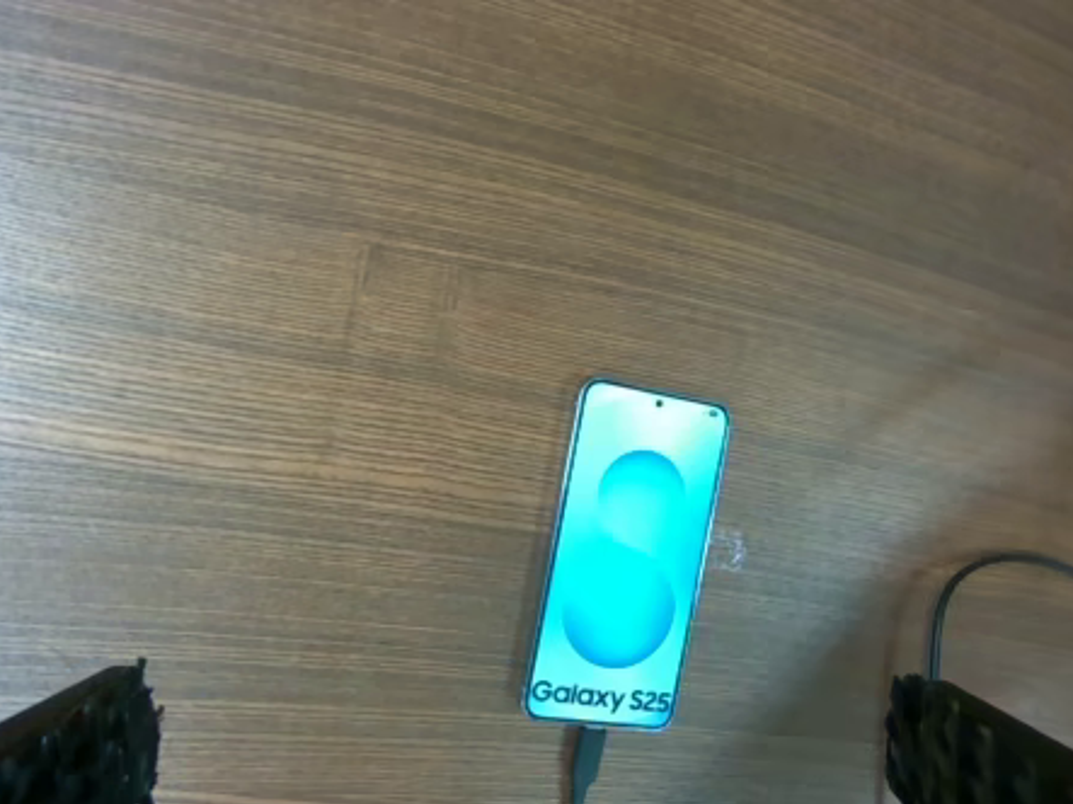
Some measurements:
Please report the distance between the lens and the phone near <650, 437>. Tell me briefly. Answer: The phone near <650, 437> sits about 34.0 centimeters away.
